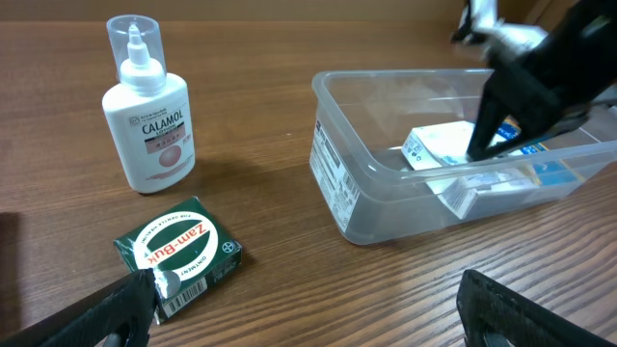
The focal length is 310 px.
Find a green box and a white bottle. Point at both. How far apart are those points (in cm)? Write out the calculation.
Green box: at (180, 245), depth ≈ 21.5 cm
White bottle: at (147, 110), depth ≈ 21.7 cm
Gap across the image ≈ 9.7 cm
Depth gap = 21.7 - 21.5 = 0.2 cm
Distance = √(gap across the image² + depth gap²) = √(9.7² + 0.2²) = 9.7 cm
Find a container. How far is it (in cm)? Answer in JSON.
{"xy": [376, 104], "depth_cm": 31.3}
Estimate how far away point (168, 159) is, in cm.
25.7
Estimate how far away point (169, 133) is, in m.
0.243
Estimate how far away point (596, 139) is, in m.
0.332
